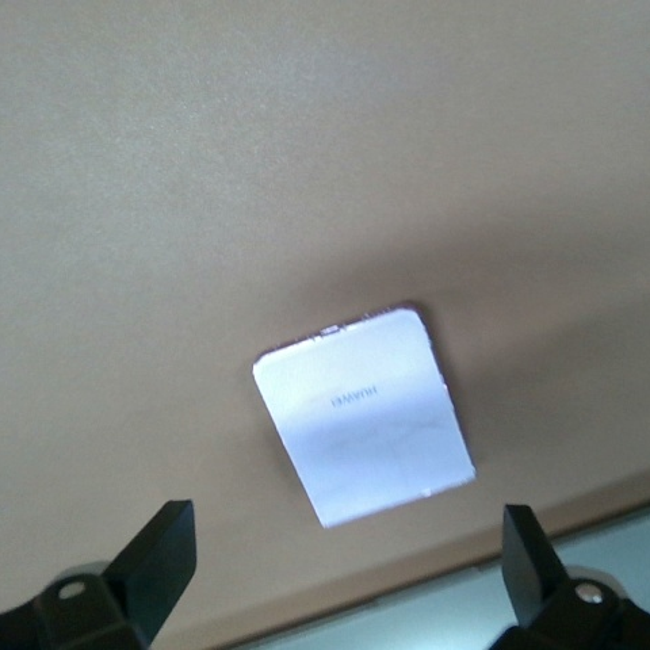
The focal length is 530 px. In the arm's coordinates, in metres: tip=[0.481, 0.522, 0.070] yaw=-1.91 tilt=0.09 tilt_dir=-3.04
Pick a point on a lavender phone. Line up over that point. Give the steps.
Lavender phone: at (360, 431)
Spot straight below the gripper: (355, 436)
Error right in the picture ≈ 0.001 m
Error up in the picture ≈ 0.003 m
Picture right, in the arm's axes = (cos(yaw), sin(yaw)) = (cos(-1.91), sin(-1.91)) = (-0.333, -0.943)
Picture up, in the arm's axes = (-sin(yaw), cos(yaw)) = (0.943, -0.333)
Move = error right × picture right + error up × picture up = 0.001 × (-0.333, -0.943) + 0.003 × (0.943, -0.333) = (0.002, -0.002) m
Target = tip + move = (0.481, 0.522) + (0.002, -0.002) = (0.483, 0.520) m
Distance to move = √(0.002² + (-0.002)²) = 0.003 m
Lined up before moving (within 0.02 m)? 0.003 < 0.02, so yes
